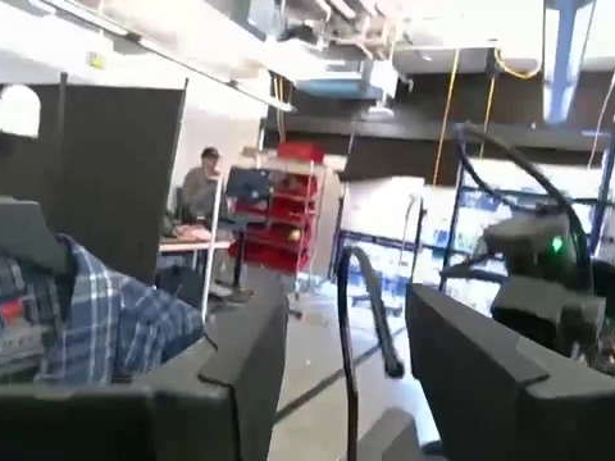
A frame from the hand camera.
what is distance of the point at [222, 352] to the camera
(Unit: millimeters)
The camera is 67 millimeters from the point at [222, 352].

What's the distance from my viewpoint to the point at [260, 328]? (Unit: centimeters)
The depth is 7.6 centimeters.

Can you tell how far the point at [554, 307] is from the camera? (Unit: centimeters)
Around 30.5 centimeters.

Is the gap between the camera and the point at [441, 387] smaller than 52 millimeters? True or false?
False

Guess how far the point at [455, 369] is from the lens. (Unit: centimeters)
Close to 7.8 centimeters.

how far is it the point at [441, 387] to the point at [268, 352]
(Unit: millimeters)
Estimated: 37 millimeters.

